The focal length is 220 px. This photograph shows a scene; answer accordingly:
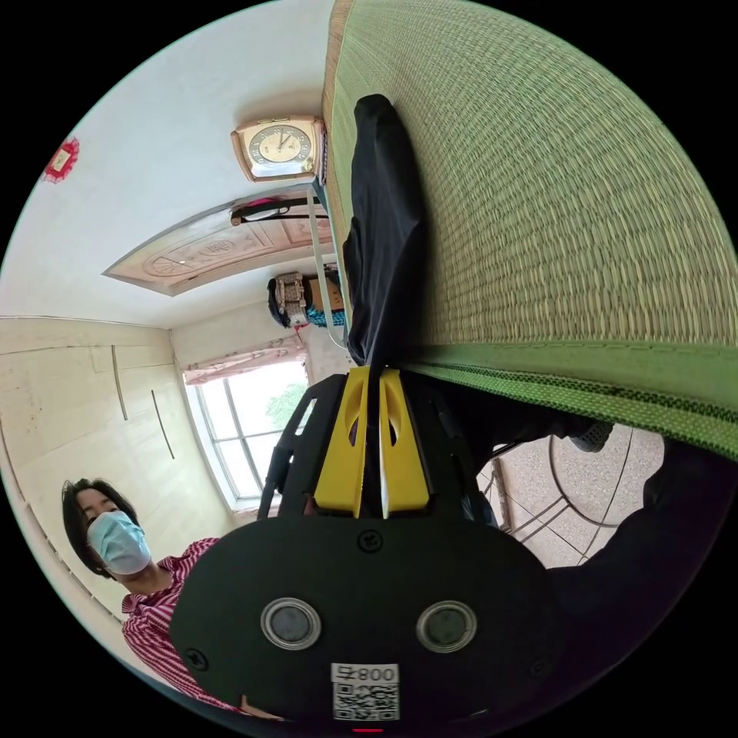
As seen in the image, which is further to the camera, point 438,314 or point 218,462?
point 218,462

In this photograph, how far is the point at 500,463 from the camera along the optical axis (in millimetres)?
1033

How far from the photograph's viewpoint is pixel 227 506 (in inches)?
131.17

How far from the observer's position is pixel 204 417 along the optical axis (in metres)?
3.304

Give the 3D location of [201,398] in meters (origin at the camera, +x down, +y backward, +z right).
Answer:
(0.419, -3.243, -3.177)

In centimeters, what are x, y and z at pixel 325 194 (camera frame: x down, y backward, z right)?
(-98.1, -91.8, -26.4)

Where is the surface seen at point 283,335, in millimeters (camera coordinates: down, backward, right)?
(-600, -3046, -1359)

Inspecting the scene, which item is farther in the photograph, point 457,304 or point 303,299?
point 303,299

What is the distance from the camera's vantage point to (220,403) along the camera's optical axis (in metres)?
3.333

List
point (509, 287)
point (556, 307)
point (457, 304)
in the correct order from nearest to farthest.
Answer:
1. point (556, 307)
2. point (509, 287)
3. point (457, 304)

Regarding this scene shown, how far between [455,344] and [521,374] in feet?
0.212

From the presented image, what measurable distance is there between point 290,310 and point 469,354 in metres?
2.491

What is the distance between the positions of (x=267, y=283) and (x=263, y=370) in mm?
1458

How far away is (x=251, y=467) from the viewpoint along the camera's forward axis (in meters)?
3.593

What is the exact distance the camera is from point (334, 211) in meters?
0.760

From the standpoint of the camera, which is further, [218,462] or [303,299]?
[218,462]

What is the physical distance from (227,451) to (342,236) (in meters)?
4.362

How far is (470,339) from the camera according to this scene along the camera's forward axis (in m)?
0.148

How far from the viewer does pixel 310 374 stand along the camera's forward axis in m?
3.216

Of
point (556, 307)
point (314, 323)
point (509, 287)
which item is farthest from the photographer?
point (314, 323)

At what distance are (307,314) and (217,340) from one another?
1.742 meters

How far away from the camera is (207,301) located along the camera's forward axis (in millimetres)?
2308

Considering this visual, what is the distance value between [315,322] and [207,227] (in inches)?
70.43
